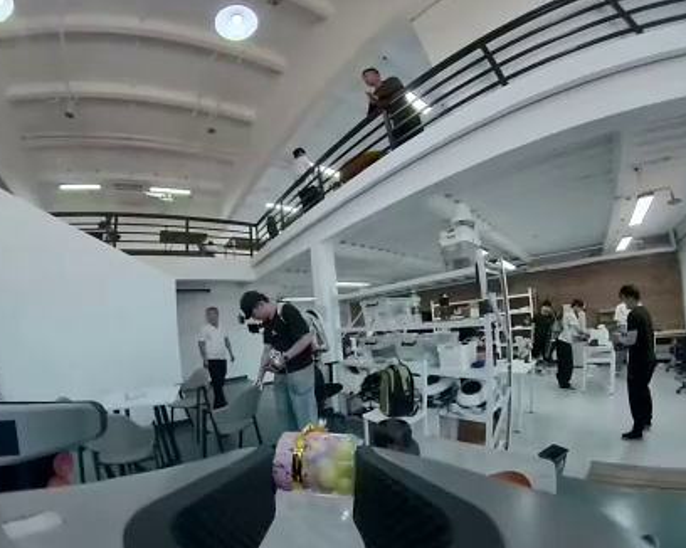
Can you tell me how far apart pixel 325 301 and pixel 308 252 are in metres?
0.896

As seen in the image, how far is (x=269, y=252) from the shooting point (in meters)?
4.380

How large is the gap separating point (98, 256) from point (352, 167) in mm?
3327

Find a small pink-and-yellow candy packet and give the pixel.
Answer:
(310, 463)

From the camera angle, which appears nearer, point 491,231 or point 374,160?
point 374,160

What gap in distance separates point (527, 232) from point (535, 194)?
1.639m

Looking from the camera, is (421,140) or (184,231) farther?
(184,231)

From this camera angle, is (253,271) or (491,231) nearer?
(491,231)

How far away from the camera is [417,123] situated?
100.34 inches

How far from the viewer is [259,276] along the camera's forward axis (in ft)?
16.010

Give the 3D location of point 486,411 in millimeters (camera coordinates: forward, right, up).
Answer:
(1682, 1160, -1023)

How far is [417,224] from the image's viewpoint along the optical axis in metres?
3.720

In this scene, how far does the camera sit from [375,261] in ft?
16.510

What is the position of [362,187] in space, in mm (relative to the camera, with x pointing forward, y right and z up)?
(2640, 202, 894)

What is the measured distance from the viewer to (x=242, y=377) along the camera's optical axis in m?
5.131

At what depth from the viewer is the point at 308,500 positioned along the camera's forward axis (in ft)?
1.650

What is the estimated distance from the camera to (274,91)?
4.648 metres

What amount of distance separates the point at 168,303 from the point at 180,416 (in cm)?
146.8
